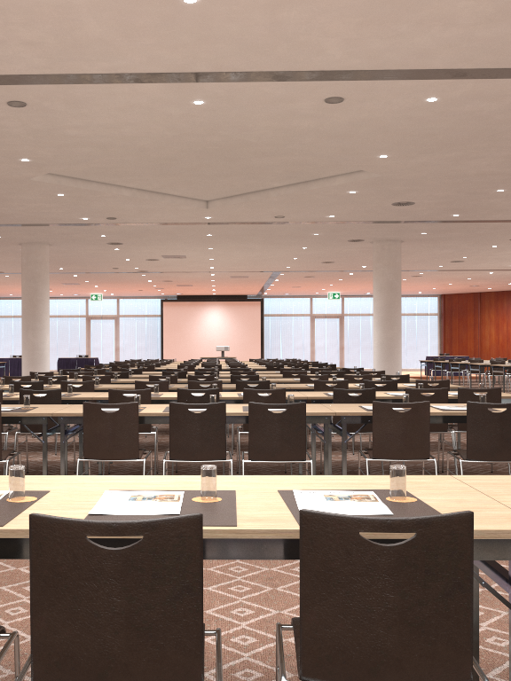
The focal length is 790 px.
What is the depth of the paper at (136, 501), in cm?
262.7
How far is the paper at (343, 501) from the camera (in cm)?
261.5
